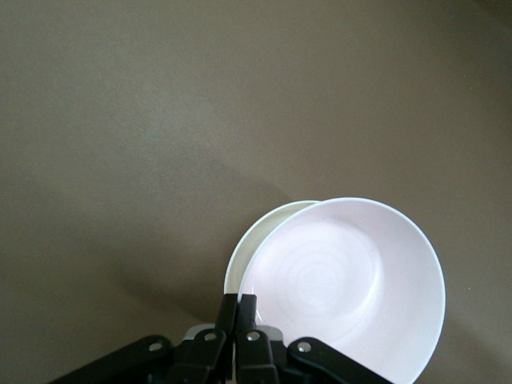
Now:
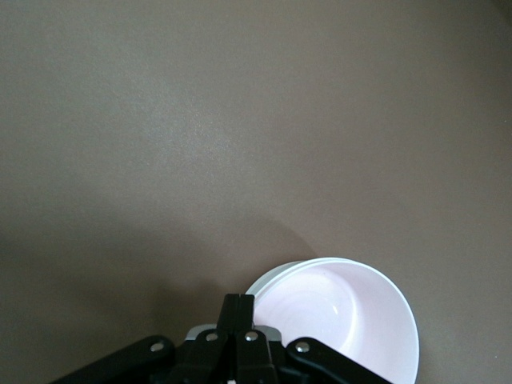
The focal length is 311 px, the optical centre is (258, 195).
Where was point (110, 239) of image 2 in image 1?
[115, 198]
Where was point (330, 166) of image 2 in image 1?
[305, 125]
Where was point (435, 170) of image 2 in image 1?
[401, 123]
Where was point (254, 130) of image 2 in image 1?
[233, 96]
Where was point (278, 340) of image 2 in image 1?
on the gripper
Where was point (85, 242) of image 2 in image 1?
[93, 201]
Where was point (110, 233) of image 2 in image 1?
[114, 192]
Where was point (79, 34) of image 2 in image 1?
[73, 20]
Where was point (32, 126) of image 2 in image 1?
[39, 103]
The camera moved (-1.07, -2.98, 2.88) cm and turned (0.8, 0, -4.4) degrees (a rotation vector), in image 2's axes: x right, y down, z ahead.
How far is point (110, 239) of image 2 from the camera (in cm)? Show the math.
In image 1: (115, 198)
Lens distortion: small
Corrected for the turn = (115, 198) rotated by (-0.8, 0, 4.4) degrees = (115, 191)
Parallax in y = 191 - 239 = -48 px
Pixels from centre = 191 - 195 = -4 px
Depth = (focal length * move down - pixels from centre * move ahead) / parallax = (311 * (-2.98) - (-4) * 2.88) / (-48) = (-926.78 - (-11.52)) / (-48) = -915.26 / (-48) = 19.1 cm
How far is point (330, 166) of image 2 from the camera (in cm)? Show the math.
In image 1: (305, 125)
Lens distortion: small
Corrected for the turn = (305, 125) rotated by (-0.8, 0, 4.4) degrees = (310, 133)
Parallax in y = 133 - 166 = -33 px
Pixels from centre = 133 - 195 = -62 px
Depth = (focal length * move down - pixels from centre * move ahead) / parallax = (311 * (-2.98) - (-62) * 2.88) / (-33) = (-926.78 - (-178.56)) / (-33) = -748.22 / (-33) = 22.7 cm
